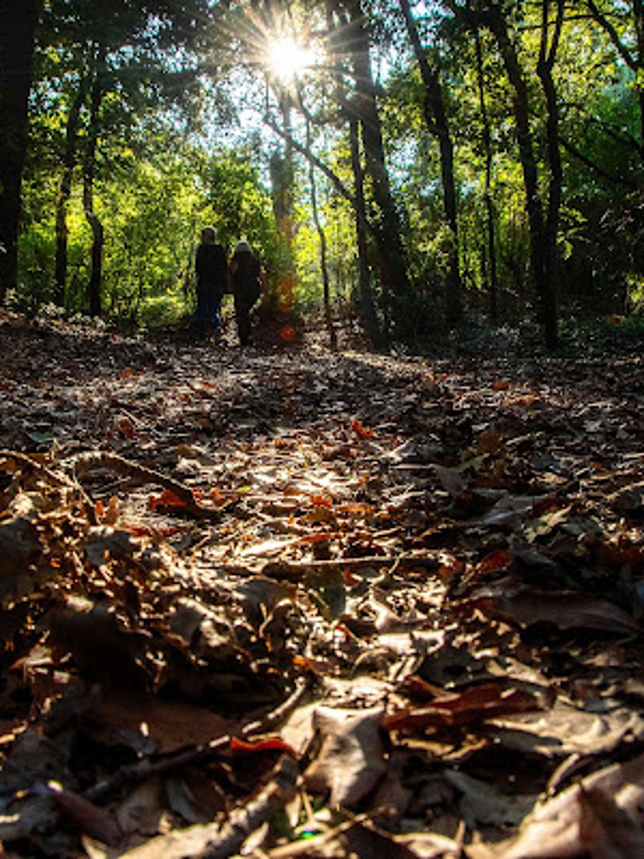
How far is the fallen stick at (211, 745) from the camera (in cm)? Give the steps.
Edge pixels: (89, 800), (308, 691)
Actual span ≈ 39.8 cm
Span in pixels = √((308 - 89)² + (800 - 691)²) = 245 px
Focal length ≈ 710 px
Distance = focal length × actual span / span in pixels = 710 × 39.8 / 245 = 115.3 cm
